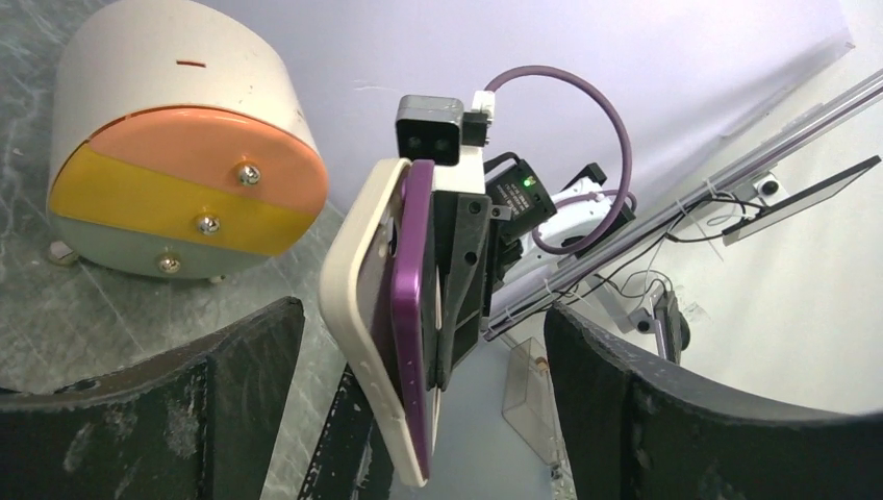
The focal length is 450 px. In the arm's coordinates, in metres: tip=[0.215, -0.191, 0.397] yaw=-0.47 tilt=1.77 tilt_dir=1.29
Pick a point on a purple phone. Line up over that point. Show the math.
Purple phone: at (406, 291)
Where the gripper would land: below the picture
Gap right in the picture ~ -0.018 m
Gap up in the picture ~ -0.018 m (measured in the arm's xy plane; from this camera angle, the point appears above the landing spot)
Picture right, in the arm's axes = (cos(yaw), sin(yaw)) = (cos(-0.47), sin(-0.47)) = (0.892, -0.453)
Picture up, in the arm's axes = (-sin(yaw), cos(yaw)) = (0.453, 0.892)
Move = gap right * picture right + gap up * picture up = -0.018 * (0.892, -0.453) + (-0.018) * (0.453, 0.892) = (-0.024, -0.008) m
New position = tip + move = (0.215, -0.191) + (-0.024, -0.008) = (0.191, -0.199) m
Distance to move = sqrt((-0.024)**2 + (-0.008)**2) = 0.025 m
Lined up before the move (within 0.02 m)? 0.025 >= 0.02, so no
